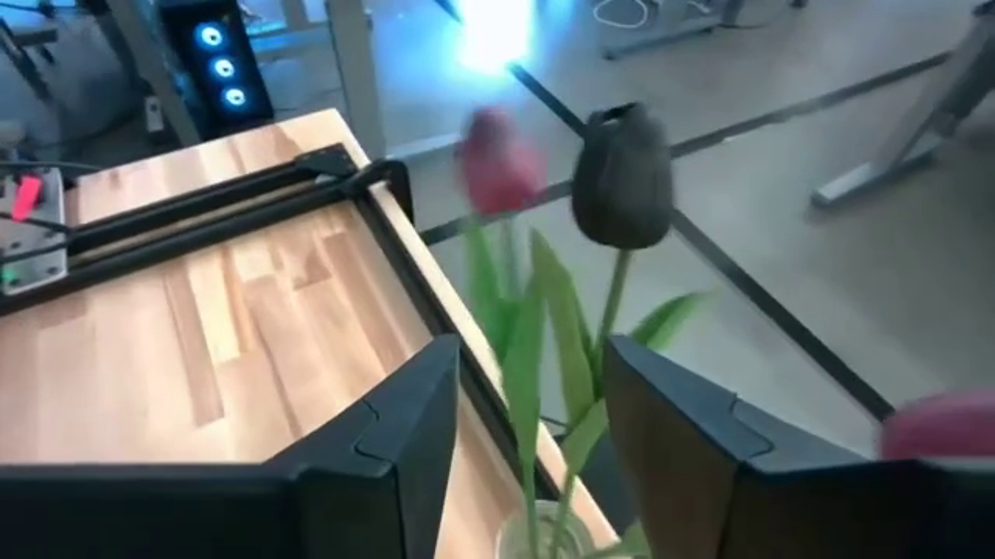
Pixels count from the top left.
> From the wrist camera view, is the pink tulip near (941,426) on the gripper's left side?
nope
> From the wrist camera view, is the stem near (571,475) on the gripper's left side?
nope
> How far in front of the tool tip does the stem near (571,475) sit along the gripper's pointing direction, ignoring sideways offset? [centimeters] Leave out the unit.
7.2
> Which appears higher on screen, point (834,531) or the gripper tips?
the gripper tips
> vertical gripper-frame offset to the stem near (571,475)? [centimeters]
9.7 down
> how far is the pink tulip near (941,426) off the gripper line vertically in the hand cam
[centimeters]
1.3 down
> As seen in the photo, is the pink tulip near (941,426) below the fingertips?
yep
